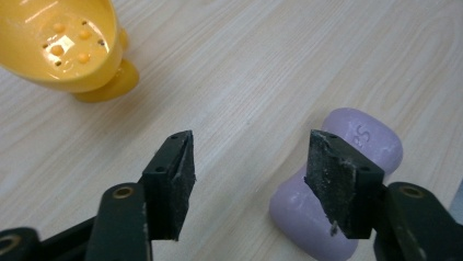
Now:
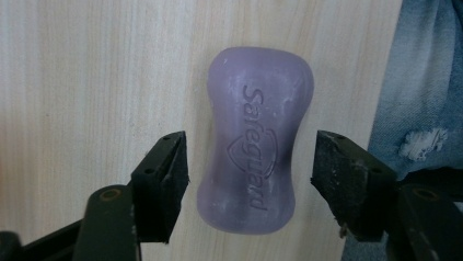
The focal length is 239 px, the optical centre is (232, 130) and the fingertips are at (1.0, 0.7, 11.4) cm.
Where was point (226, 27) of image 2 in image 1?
[343, 104]
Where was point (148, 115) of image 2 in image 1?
[263, 123]
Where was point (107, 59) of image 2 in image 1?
[259, 81]
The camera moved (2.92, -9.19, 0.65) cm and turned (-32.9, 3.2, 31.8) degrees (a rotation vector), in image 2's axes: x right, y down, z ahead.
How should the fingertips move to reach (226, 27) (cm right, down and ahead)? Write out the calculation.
Same point in image 1: (343, 104)
Lens distortion: small
With the camera's turn undone = (343, 104) rotated by (32.9, -3.2, -31.8) degrees = (278, -134)
Disparity in y = -134 - 27 = -161 px
Pixels from centre = -134 - 130 = -264 px
Depth = (focal length * move down - pixels from centre * move ahead) / disparity = (239 * (-9.19) - (-264) * 0.65) / (-161) = (-2196.41 - (-171.6)) / (-161) = -2024.81 / (-161) = 12.6 cm
Right of the camera = (x - centre x) * depth / focal length = (226 - 232) * 12.6 / 239 = -0.3 cm
Down from the camera = (y - centre y) * depth / focal length = (27 - 130) * 12.6 / 239 = -5.4 cm
From the fingertips = (right, down, depth) - fingertips = (-0.3, -5.4, 12.6) - (1.0, 0.7, 11.4) = (-1.3, -6.1, 1.2) cm
If I closed now, would that point be between the fingertips? no
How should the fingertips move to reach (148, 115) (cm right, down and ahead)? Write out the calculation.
Same point in image 1: (263, 123)
Lens distortion: small
With the camera's turn undone = (263, 123) rotated by (32.9, -3.2, -31.8) degrees = (201, -42)
Disparity in y = -42 - 115 = -157 px
Pixels from centre = -42 - 130 = -172 px
Depth = (focal length * move down - pixels from centre * move ahead) / disparity = (239 * (-9.19) - (-172) * 0.65) / (-157) = (-2196.41 - (-111.8)) / (-157) = -2084.61 / (-157) = 13.3 cm
Right of the camera = (x - centre x) * depth / focal length = (148 - 232) * 13.3 / 239 = -4.7 cm
Down from the camera = (y - centre y) * depth / focal length = (115 - 130) * 13.3 / 239 = -0.8 cm
From the fingertips = (right, down, depth) - fingertips = (-4.7, -0.8, 13.3) - (1.0, 0.7, 11.4) = (-5.7, -1.5, 1.9) cm
If I closed now, would that point be between the fingertips? no
